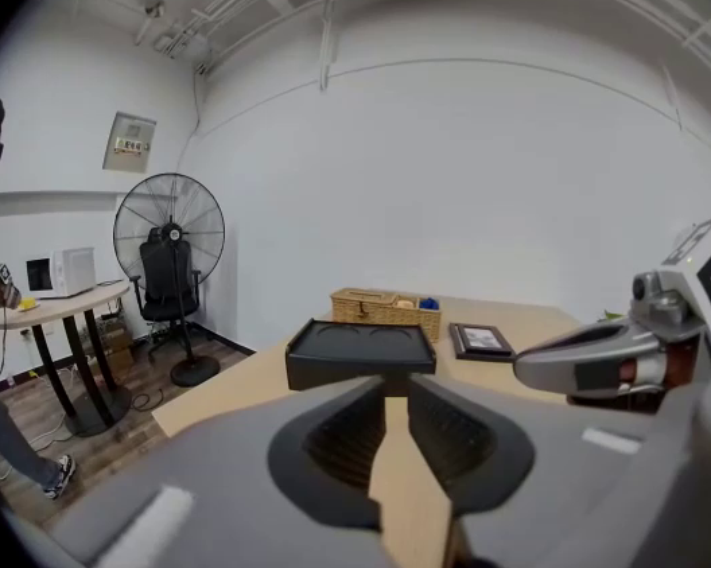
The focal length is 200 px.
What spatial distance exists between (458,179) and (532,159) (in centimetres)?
40.1

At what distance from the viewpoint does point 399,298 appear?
60.0cm

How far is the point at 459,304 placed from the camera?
2.637 ft

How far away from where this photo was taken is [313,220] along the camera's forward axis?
1.20 metres

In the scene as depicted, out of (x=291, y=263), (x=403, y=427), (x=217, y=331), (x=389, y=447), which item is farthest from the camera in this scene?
(x=217, y=331)

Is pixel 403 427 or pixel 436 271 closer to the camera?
pixel 403 427

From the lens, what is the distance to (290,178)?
4.025ft

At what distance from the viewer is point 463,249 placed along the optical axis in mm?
875

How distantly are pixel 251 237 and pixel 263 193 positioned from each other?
33.6 centimetres

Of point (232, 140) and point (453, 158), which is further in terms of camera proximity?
point (232, 140)

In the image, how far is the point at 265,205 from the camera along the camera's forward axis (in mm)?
1342

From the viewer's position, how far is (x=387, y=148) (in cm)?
94.6

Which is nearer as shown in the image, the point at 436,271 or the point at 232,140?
the point at 436,271

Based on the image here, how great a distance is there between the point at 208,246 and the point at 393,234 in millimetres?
1332

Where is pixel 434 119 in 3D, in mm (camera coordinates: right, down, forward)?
(377, -859, 816)

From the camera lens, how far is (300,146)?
3.805 feet

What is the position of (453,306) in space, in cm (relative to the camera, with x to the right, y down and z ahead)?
(40.6, 9.6, 78.1)

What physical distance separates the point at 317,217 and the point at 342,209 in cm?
17.6

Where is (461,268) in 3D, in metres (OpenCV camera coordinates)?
(0.510, -0.075, 0.895)

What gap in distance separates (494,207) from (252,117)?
1.88 metres

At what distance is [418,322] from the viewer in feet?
1.63

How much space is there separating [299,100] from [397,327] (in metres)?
1.61

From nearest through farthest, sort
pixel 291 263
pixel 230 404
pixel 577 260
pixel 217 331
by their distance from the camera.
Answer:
pixel 230 404 → pixel 577 260 → pixel 291 263 → pixel 217 331
